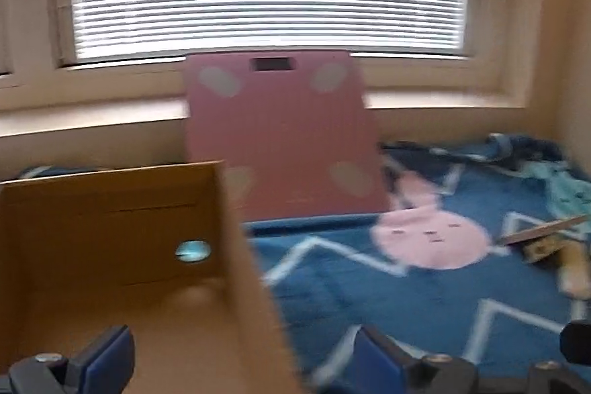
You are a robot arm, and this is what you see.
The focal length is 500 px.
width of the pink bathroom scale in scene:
26.3 centimetres
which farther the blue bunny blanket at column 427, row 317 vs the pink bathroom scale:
the pink bathroom scale
